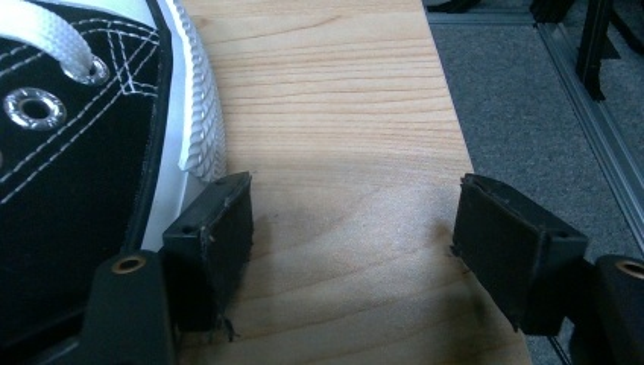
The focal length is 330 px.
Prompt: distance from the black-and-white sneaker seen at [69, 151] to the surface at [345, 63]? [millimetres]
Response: About 109 millimetres.

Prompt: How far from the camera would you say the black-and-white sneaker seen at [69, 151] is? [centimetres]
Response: About 7.4 centimetres from the camera.

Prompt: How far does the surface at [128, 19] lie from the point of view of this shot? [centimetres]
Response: Depth: 10.0 centimetres.

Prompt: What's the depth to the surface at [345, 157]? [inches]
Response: 4.8 inches, roughly.

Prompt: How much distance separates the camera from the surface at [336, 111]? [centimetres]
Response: I'd estimate 13.3 centimetres.

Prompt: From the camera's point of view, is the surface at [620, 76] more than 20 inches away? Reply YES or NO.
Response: YES

